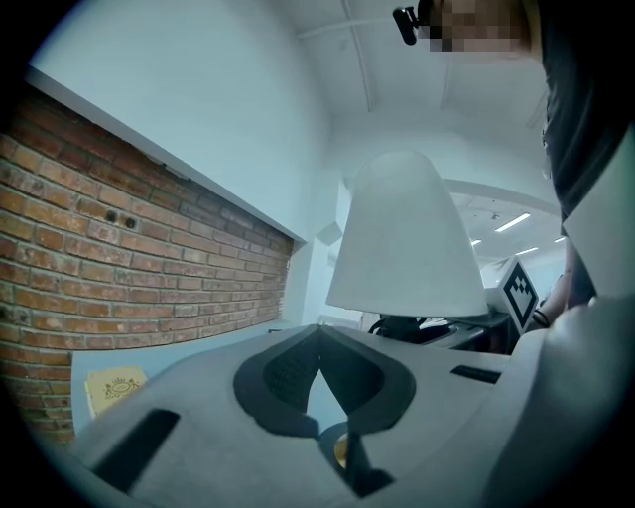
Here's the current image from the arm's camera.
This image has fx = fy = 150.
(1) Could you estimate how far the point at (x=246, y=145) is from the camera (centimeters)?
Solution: 56.1cm
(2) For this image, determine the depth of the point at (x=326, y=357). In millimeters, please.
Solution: 94mm
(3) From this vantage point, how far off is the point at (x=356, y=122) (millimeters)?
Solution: 1489mm
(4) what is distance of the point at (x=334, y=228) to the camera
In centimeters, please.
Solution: 130.6cm
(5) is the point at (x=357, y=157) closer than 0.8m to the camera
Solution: no
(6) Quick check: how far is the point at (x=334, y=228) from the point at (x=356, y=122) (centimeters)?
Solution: 145.0cm
